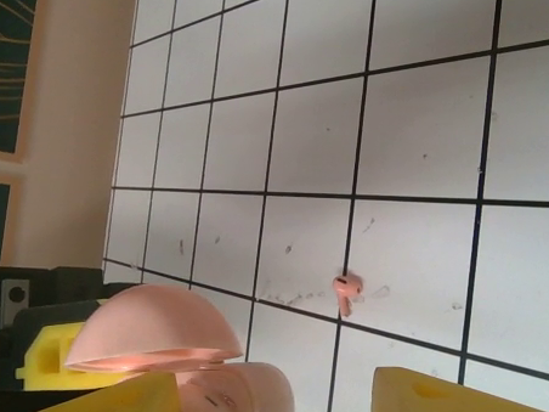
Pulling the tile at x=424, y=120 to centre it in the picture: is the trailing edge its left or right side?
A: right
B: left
A

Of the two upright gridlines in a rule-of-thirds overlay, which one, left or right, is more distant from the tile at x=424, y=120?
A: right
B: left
B

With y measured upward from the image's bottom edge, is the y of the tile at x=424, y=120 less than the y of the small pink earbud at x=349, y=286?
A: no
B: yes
A

